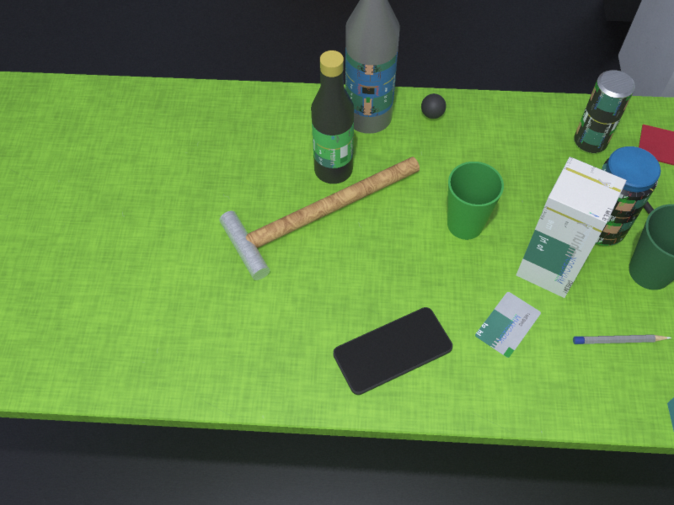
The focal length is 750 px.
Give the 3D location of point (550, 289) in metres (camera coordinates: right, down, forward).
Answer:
(0.297, 0.052, 1.040)

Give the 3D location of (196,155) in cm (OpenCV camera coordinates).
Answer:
(-22.0, -15.3, 117.0)

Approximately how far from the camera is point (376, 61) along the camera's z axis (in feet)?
3.46

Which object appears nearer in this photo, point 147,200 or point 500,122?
point 147,200

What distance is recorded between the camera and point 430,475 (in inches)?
62.95

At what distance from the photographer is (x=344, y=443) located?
64.39 inches

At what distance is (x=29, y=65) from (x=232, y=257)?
4.882 ft

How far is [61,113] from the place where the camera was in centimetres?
121.6

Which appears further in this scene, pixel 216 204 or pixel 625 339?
pixel 216 204

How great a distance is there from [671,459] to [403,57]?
1.31m

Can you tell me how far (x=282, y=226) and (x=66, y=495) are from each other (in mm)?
899

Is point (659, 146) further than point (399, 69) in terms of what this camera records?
No

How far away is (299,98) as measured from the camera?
122.9 centimetres

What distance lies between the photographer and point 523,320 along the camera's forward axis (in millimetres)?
1021

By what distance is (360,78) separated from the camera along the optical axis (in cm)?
109.0

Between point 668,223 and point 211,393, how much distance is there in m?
0.65

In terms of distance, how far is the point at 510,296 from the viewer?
3.409 ft

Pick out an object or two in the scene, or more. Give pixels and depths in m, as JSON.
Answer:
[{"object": "ball", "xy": [433, 106], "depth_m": 1.173}, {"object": "hammer", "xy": [306, 215], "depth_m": 1.083}]
